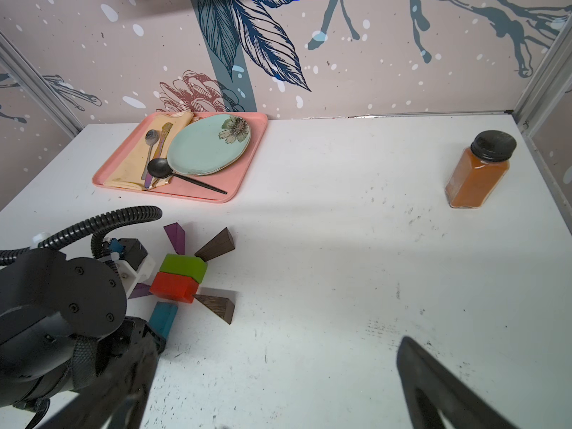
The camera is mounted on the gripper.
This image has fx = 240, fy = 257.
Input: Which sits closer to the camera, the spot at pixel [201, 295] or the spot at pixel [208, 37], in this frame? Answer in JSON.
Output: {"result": "spot at pixel [201, 295]"}
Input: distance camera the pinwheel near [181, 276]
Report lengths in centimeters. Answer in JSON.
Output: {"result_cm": 35.5}
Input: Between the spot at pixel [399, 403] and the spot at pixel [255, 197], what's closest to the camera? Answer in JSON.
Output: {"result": "spot at pixel [399, 403]"}
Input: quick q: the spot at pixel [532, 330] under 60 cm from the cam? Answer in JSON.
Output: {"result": true}
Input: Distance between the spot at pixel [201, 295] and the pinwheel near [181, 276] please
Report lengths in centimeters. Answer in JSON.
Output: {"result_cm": 4.7}
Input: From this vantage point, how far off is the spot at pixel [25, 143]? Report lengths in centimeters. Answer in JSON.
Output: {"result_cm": 65.6}
